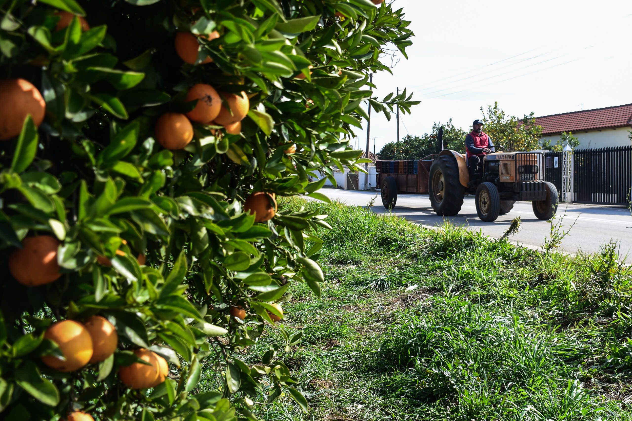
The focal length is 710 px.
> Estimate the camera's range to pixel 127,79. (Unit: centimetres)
About 109.0 centimetres
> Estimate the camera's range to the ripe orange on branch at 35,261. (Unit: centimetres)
About 105.9 centimetres
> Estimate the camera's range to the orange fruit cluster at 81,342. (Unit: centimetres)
About 107.1 centimetres
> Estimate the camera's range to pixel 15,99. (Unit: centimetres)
About 105.8 centimetres
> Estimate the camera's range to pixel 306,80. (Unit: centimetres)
About 121.6 centimetres
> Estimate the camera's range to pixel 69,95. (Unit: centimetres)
About 107.7 centimetres
